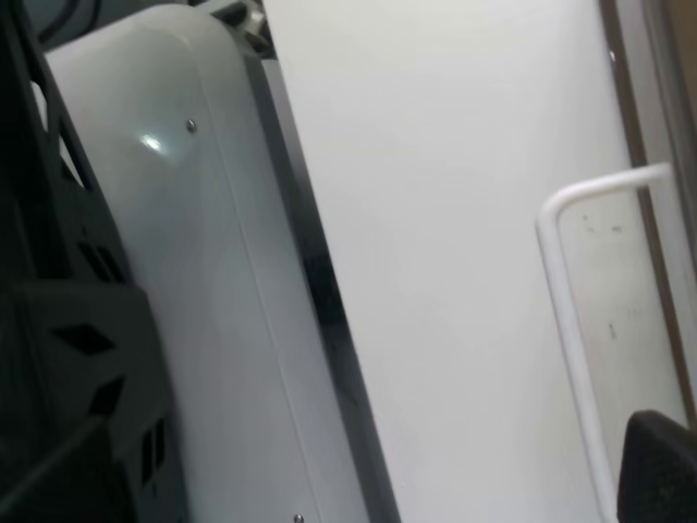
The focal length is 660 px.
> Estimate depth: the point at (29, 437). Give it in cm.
About 25.5 centimeters.
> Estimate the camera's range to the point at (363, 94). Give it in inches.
That's 10.5 inches.
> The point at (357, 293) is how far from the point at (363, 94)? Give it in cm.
I'd say 8.2 centimeters.
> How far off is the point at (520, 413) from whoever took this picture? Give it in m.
Roughly 0.263 meters from the viewpoint.
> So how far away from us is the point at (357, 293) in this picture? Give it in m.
Looks like 0.278 meters.
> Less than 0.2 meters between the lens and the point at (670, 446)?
Yes.
